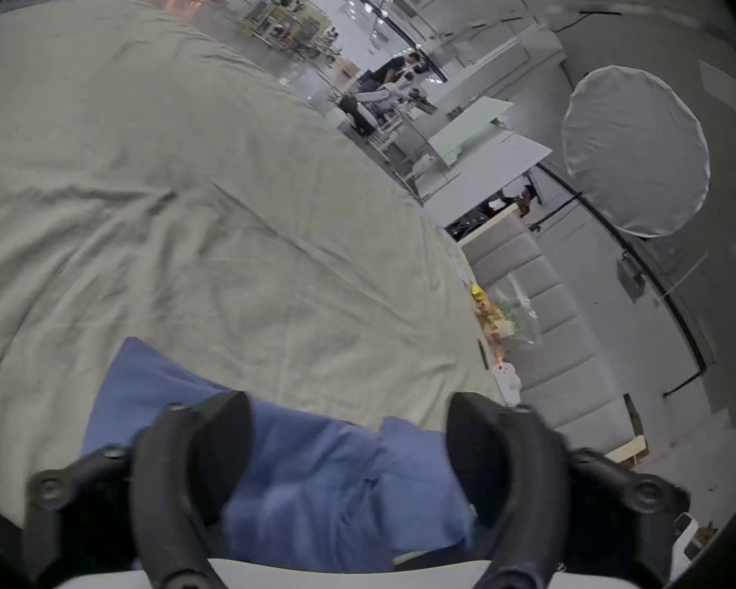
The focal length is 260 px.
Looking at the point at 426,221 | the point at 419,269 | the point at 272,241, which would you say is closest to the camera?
the point at 272,241

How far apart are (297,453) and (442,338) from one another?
1.371ft

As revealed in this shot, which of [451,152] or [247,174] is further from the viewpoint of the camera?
[451,152]

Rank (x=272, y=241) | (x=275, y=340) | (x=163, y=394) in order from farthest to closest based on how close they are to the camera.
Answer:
(x=272, y=241), (x=275, y=340), (x=163, y=394)

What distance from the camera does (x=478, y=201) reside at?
2634mm

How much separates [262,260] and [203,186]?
0.116 metres

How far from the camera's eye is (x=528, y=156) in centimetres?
234.0

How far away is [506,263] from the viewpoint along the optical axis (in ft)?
3.488

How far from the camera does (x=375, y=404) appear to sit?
0.297m

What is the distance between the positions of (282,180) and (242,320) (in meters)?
0.262

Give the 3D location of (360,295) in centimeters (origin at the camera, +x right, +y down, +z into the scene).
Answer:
(-1.1, 0.2, 38.9)

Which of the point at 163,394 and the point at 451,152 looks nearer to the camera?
the point at 163,394

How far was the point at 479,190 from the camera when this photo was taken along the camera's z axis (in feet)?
9.013

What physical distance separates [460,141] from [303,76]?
2.874m

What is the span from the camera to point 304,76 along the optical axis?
11.272ft

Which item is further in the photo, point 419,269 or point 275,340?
point 419,269

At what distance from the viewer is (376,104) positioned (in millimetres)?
3325

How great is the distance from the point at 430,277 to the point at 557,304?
56.1cm

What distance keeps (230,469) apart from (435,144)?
4620 millimetres

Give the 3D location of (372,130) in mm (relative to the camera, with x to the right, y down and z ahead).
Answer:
(103, -2444, 3440)

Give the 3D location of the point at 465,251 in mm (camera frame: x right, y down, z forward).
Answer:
(500, -212, 1276)

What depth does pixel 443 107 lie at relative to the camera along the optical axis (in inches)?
177.56

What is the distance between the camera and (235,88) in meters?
0.417
